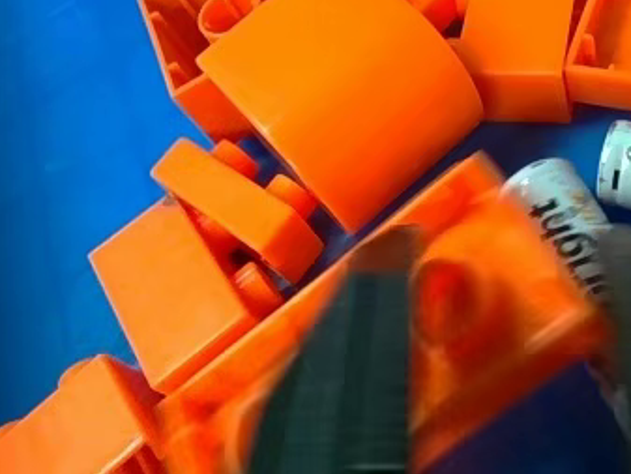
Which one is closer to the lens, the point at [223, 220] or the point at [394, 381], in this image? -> point at [394, 381]
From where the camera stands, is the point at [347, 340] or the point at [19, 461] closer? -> point at [347, 340]
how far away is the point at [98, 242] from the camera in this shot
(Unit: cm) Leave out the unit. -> 15.5
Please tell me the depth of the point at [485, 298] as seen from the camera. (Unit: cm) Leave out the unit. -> 9.7
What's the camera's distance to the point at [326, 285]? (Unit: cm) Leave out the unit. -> 11.5
